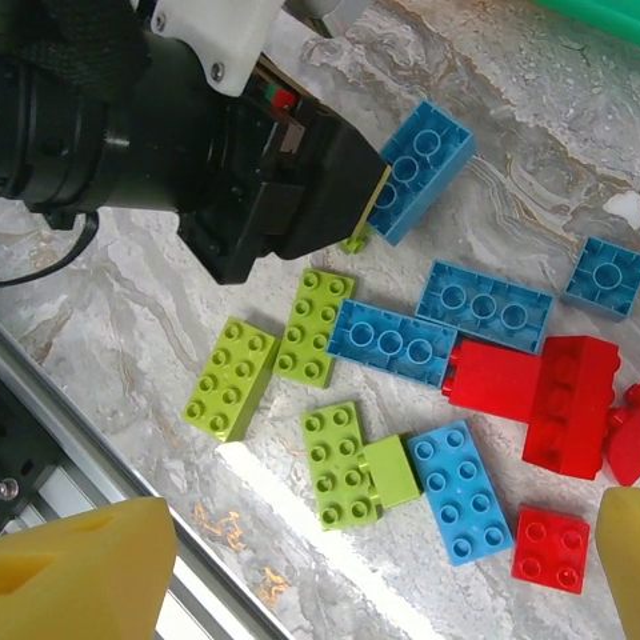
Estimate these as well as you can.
- To guard the lime green brick located at <236, 374> against a sideways collision with the three-stud blue brick located at <494, 310>, on which side of the lime green brick located at <236, 374> should a bumper go, right or left?
- right
- Would a gripper nudging the three-stud blue brick located at <494, 310> straight to the image's closest side edge push it left or right?
- right
